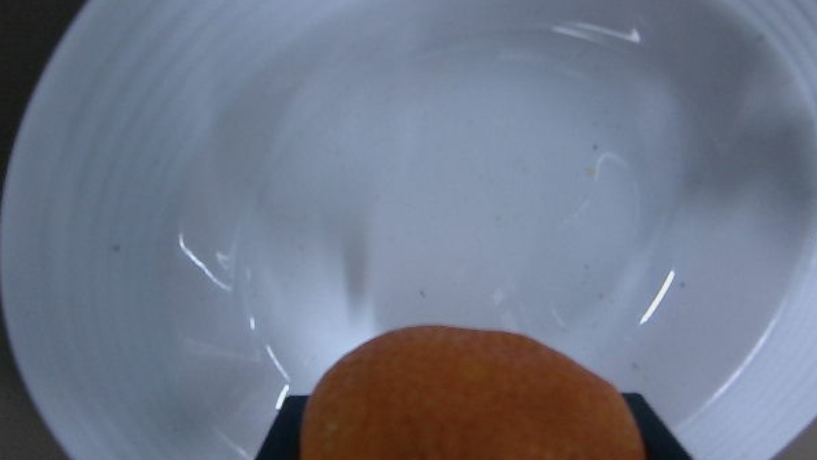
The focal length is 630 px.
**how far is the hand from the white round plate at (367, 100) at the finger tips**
about 8.4 centimeters

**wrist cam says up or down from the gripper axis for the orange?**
up

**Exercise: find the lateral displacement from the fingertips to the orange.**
0.7 centimeters to the left

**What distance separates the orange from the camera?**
about 11.1 centimeters

